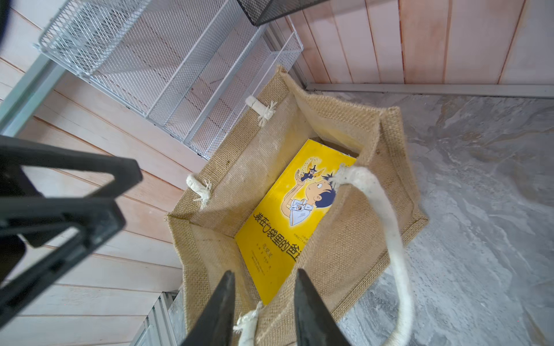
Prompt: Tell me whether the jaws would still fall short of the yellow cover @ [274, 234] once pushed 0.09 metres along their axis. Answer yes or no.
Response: yes

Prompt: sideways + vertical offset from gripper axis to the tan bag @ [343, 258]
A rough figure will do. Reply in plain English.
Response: In the tool frame, pointing the fingers straight at the tan bag @ [343, 258] calls for a shift of 0.08 metres right and 0.08 metres down.

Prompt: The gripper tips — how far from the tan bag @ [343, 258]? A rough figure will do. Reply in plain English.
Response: 0.14 metres from the fingertips.

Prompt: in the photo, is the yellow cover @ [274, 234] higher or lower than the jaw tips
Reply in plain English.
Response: In the photo, the yellow cover @ [274, 234] appears higher than the jaw tips.

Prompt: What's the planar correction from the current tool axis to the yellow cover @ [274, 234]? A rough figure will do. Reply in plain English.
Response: The gripper should go 0.01 metres right and 0.12 metres down.

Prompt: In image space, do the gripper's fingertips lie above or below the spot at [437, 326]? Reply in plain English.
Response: In the image, the gripper's fingertips are above the spot at [437, 326].

